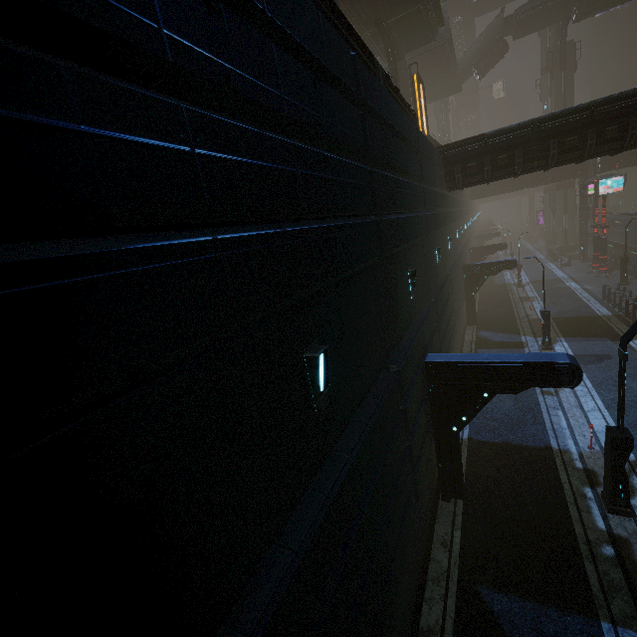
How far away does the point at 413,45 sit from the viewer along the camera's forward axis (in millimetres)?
27125

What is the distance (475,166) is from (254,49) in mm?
16340

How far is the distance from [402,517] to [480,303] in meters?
29.0

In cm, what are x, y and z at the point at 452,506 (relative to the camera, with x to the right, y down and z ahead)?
(426, 597, 1014)

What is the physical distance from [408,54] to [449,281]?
24.7 meters

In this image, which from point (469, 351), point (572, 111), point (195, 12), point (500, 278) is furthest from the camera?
point (500, 278)

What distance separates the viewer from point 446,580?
26.6ft

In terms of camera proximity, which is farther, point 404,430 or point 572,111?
point 572,111

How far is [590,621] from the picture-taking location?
6.80m

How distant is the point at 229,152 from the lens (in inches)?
104

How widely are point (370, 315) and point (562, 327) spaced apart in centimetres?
2219

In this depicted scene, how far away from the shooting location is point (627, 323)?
2042cm

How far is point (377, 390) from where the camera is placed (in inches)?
238

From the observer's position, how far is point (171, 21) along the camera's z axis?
7.23 feet

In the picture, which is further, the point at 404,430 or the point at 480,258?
the point at 480,258

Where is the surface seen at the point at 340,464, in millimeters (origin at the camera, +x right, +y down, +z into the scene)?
(302, 1967, 4297)

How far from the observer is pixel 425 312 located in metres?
10.6

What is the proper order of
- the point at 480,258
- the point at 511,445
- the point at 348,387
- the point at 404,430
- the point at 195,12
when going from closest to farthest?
1. the point at 195,12
2. the point at 348,387
3. the point at 404,430
4. the point at 511,445
5. the point at 480,258

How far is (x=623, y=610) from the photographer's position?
22.6 feet

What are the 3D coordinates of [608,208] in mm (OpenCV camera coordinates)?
(65872, -24970, 72312)

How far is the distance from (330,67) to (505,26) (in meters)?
53.9

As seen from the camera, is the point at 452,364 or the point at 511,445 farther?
the point at 511,445

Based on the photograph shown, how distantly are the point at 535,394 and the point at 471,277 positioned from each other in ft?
38.1
